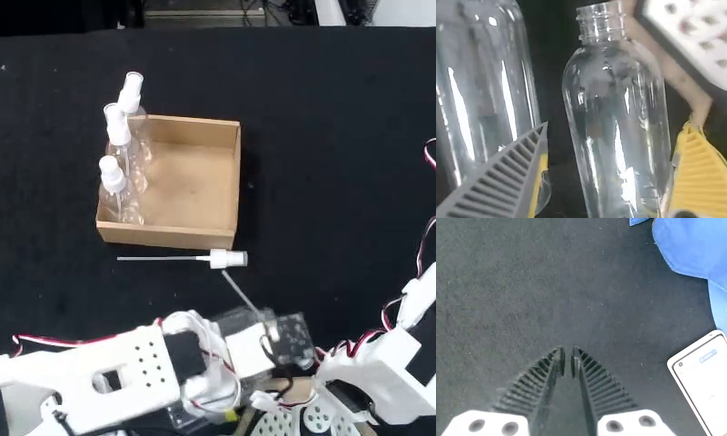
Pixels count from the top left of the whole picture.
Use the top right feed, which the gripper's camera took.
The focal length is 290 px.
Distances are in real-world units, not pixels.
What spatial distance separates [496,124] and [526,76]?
31mm

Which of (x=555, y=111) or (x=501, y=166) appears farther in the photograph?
(x=555, y=111)

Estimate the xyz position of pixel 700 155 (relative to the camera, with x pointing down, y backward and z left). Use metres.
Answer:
(0.017, -0.107, -0.043)

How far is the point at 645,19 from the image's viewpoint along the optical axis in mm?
142

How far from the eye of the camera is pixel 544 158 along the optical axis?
11.6 centimetres

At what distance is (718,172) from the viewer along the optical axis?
9.8cm

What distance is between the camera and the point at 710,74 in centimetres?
14.8

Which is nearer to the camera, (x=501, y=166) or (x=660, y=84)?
(x=501, y=166)

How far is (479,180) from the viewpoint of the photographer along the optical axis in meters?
0.094

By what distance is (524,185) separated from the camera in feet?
0.317

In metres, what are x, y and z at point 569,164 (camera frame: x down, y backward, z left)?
(0.031, -0.166, 0.007)

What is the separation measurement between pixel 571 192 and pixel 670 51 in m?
0.095

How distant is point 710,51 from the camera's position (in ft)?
0.473

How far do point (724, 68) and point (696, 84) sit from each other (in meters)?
0.016

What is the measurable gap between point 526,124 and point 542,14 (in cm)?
5.8

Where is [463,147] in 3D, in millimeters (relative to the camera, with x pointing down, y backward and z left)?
(21, -164, 65)

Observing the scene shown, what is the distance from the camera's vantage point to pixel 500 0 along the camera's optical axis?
14.1cm

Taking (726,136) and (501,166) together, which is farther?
(726,136)

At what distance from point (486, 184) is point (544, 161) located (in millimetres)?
28

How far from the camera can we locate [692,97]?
0.511 feet

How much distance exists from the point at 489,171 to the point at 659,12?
10.5cm
